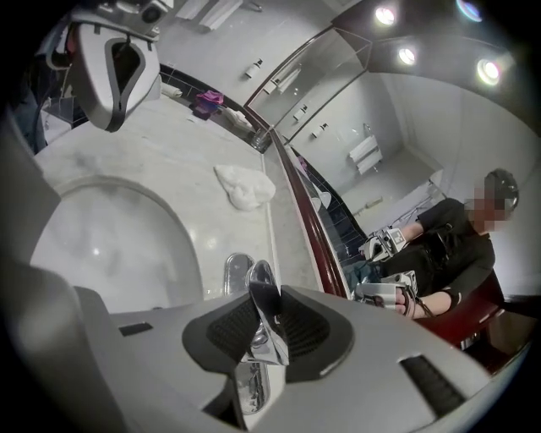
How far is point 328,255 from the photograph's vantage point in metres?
0.202

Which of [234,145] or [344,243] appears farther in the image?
[344,243]

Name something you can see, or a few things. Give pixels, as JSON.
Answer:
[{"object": "faucet handle", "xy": [262, 296]}]

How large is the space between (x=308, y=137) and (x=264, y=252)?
1.274m

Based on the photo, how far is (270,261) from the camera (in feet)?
0.925

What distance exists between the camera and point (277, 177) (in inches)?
17.32

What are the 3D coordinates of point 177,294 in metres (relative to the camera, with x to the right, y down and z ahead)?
(-0.128, 0.102, 0.133)

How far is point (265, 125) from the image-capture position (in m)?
0.759

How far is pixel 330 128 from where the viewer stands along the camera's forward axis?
1030 mm

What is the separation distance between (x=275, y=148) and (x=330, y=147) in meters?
0.947

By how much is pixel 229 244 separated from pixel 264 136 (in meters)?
0.650

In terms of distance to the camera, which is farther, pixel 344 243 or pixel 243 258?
pixel 344 243

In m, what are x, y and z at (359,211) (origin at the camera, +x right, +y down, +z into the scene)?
(1.129, -0.097, 1.443)

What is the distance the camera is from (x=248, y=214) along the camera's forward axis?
328 millimetres

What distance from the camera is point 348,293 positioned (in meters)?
0.159

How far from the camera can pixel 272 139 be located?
646 millimetres

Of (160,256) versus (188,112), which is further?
(188,112)

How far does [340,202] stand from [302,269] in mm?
1770
